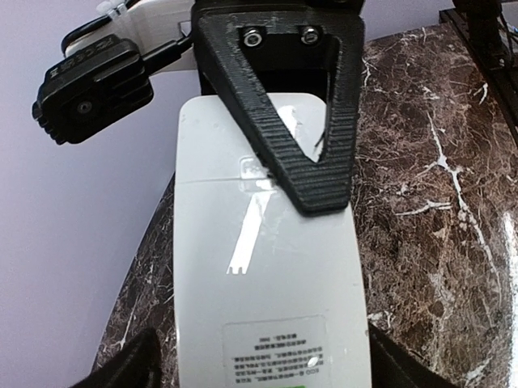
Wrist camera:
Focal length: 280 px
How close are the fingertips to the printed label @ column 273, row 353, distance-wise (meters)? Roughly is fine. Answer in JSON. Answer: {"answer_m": 0.03}
